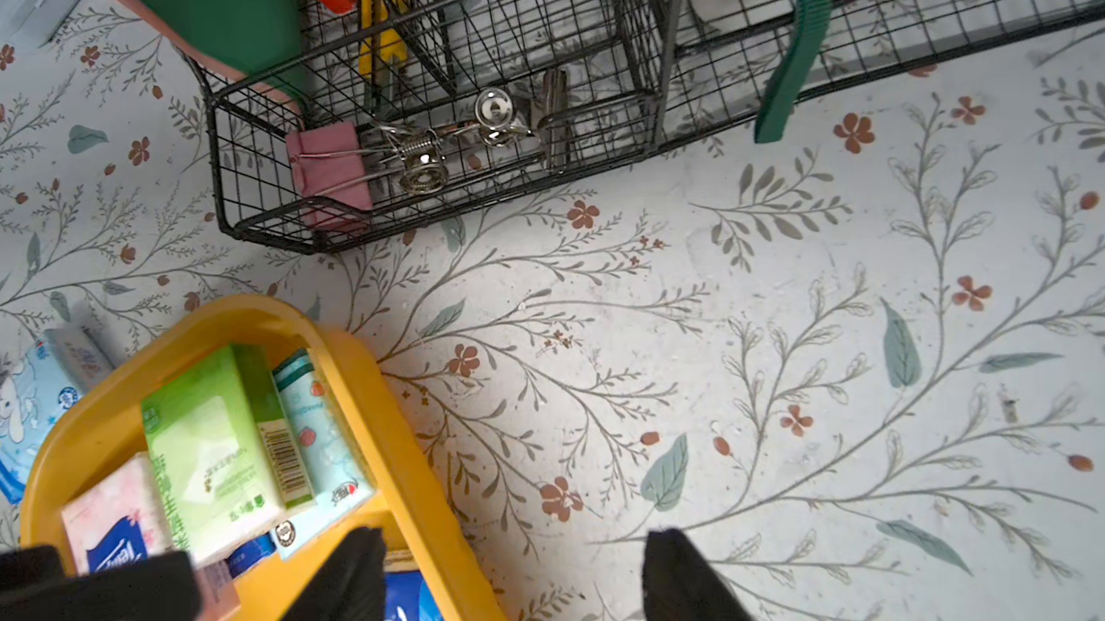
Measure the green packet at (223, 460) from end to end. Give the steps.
Physical size ≈ 7.4 cm
Endpoints: (190, 368), (252, 538)
Apparent size = √((252 - 190)² + (538 - 368)²) = 181 px
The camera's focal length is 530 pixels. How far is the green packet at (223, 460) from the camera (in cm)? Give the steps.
Depth = focal length × physical size / apparent size = 530 × 7.4 / 181 = 21.7 cm
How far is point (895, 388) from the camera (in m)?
0.231
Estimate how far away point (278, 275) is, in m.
0.307
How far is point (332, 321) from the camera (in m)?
0.295
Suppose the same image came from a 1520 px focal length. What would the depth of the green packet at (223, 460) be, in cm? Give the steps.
Depth = focal length × physical size / apparent size = 1520 × 7.4 / 181 = 62.1 cm
